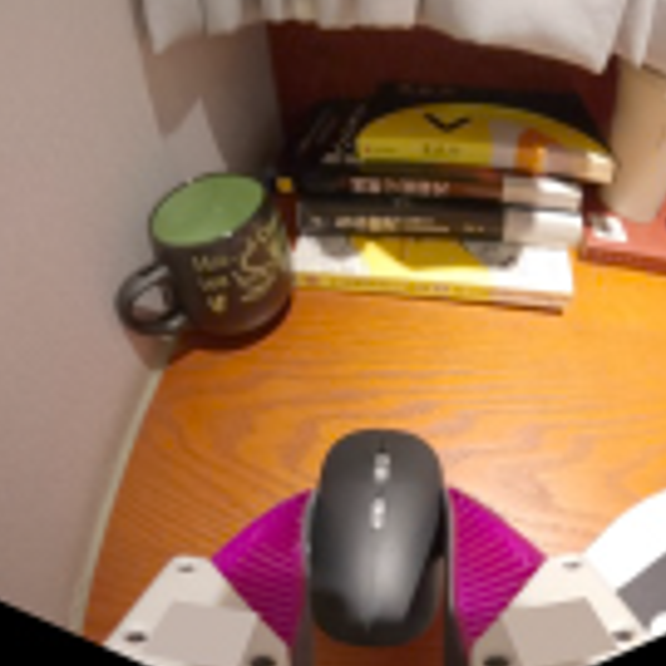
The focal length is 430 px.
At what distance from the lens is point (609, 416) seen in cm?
24.2

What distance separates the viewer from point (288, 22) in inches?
14.17

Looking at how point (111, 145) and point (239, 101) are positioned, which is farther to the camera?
point (239, 101)

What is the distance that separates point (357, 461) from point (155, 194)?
23.6 centimetres

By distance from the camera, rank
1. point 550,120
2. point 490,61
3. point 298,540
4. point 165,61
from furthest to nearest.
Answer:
point 490,61
point 550,120
point 165,61
point 298,540

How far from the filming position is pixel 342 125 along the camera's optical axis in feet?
1.196

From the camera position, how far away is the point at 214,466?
260 millimetres

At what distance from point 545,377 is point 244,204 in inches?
8.99

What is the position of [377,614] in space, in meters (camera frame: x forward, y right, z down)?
(0.106, 0.011, 0.082)

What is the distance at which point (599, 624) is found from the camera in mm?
61

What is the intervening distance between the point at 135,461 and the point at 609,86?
54.8cm

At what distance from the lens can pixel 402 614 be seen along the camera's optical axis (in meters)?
0.107

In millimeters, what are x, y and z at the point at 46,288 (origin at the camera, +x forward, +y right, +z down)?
(192, -154, -23)

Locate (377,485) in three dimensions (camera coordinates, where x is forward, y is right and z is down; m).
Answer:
(0.133, 0.014, 0.049)

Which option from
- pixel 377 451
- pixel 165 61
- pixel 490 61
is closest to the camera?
pixel 377 451

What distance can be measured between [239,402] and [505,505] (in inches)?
7.20

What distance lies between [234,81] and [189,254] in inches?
8.40

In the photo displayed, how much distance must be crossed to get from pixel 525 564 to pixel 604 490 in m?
0.168

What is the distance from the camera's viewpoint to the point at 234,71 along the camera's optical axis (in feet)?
1.107

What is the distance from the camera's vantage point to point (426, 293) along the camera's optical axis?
31.4 centimetres

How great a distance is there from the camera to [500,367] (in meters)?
0.278

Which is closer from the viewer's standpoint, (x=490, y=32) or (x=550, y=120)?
(x=490, y=32)

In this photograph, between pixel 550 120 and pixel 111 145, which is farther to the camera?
pixel 550 120
